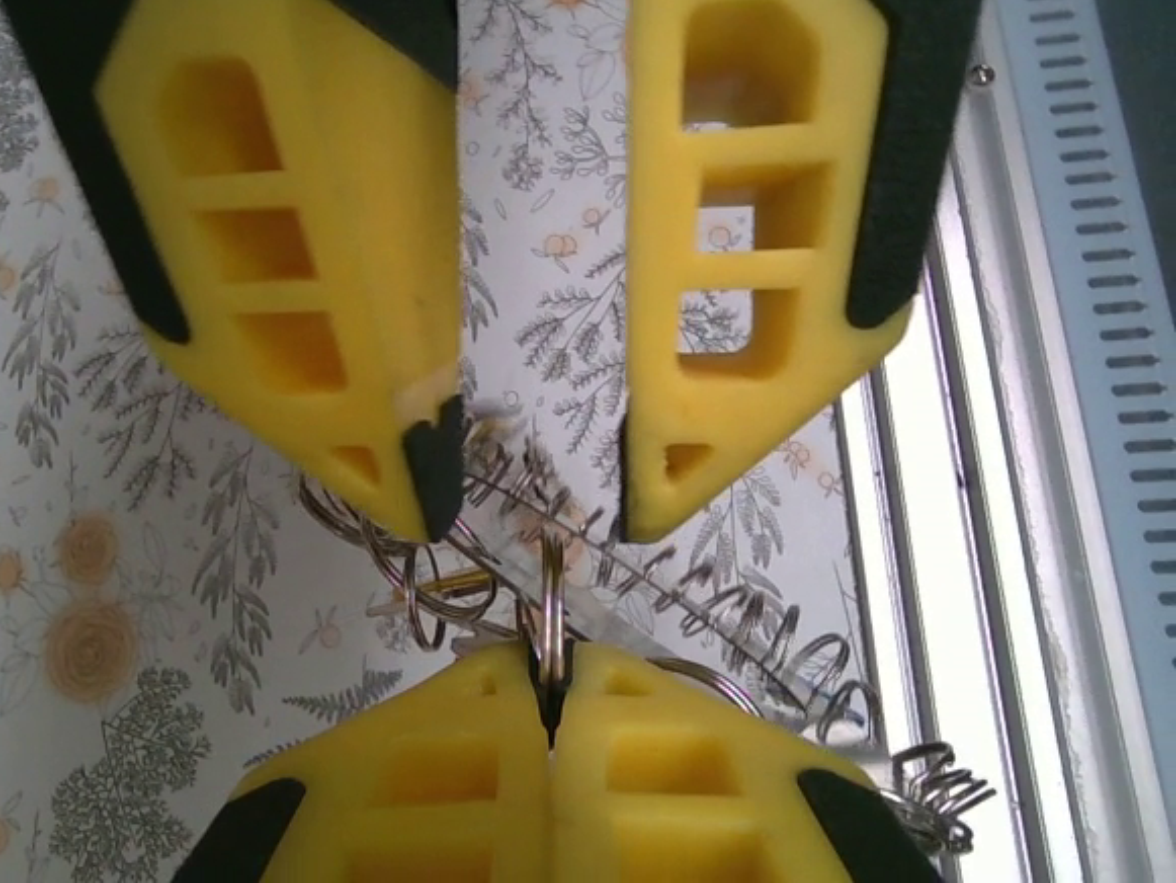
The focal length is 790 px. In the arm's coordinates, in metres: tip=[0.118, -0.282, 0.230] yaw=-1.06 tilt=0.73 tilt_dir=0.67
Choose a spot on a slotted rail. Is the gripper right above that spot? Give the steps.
Slotted rail: at (1075, 316)
Where the gripper would land: (625, 636)
Error right in the picture ≈ 0.181 m
Error up in the picture ≈ 0.118 m
Picture right, in the arm's axes = (cos(yaw), sin(yaw)) = (cos(-1.06), sin(-1.06)) = (0.489, -0.872)
Picture up, in the arm's axes = (-sin(yaw), cos(yaw)) = (0.872, 0.489)
Move = error right × picture right + error up × picture up = 0.181 × (0.489, -0.872) + 0.118 × (0.872, 0.489) = (0.191, -0.100) m
Target = tip + move = (0.118, -0.282) + (0.191, -0.100) = (0.309, -0.382) m
Distance to move = √(0.191² + (-0.100)²) = 0.216 m
Lined up (within 0.02 m)? 0.216 ≥ 0.02, so no
